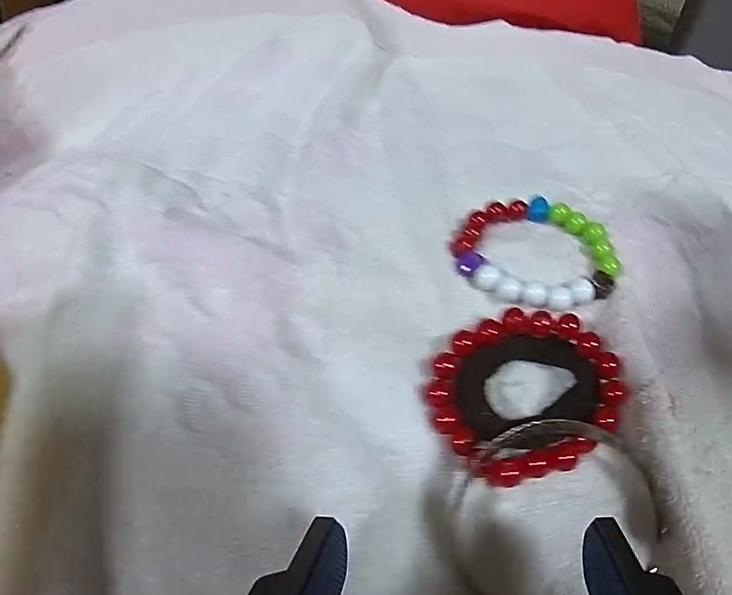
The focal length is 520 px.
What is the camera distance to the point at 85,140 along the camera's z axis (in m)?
0.360

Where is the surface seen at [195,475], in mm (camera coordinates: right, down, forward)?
(-51, 49, 139)

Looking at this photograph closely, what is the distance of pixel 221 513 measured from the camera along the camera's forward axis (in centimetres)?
13.1

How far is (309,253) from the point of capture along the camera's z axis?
0.202m

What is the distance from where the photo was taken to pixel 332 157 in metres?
0.258

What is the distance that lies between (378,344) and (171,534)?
90mm

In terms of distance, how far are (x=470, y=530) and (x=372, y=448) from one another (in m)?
0.037

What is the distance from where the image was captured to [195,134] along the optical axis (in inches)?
11.93

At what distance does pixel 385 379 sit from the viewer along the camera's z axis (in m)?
0.163

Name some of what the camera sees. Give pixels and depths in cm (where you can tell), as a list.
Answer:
- thin silver bangle (550, 526)
- white cloth (211, 343): 17.2 cm
- multicolour bead bracelet (539, 252)

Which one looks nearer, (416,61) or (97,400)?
(97,400)

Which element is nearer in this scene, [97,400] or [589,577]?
[589,577]

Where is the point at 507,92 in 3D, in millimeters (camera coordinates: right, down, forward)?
(92, -149, 335)

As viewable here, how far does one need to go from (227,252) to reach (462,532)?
0.137 meters

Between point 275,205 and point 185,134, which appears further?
point 185,134

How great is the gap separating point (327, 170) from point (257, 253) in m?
0.069

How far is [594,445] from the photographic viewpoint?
0.140 m

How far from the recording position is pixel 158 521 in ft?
0.421
